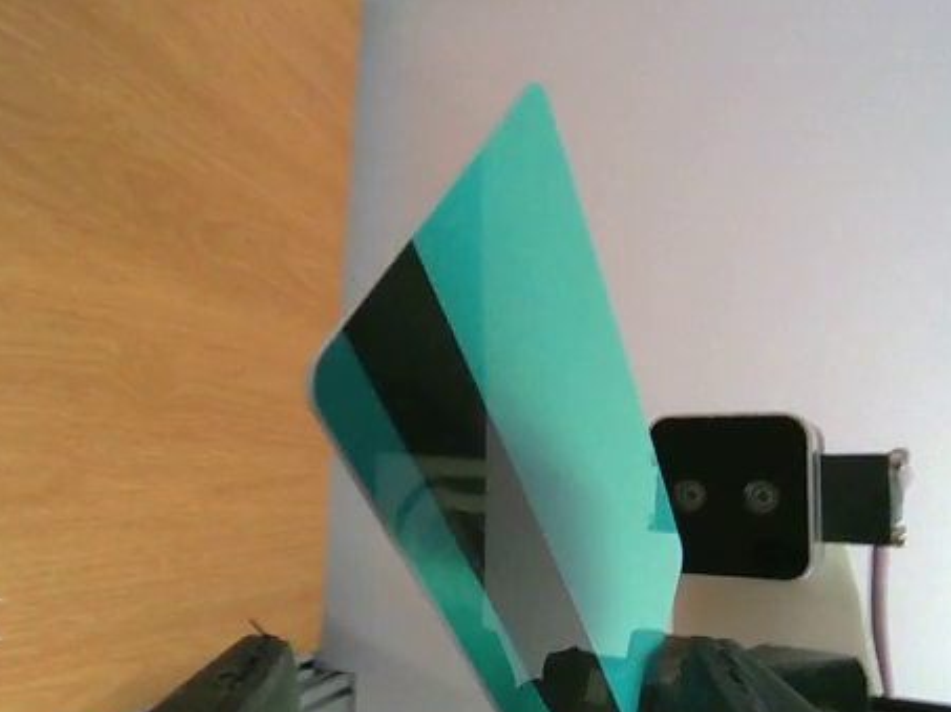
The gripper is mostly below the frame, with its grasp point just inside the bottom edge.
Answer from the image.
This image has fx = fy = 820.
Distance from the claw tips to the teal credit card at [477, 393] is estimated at 0.037 m.
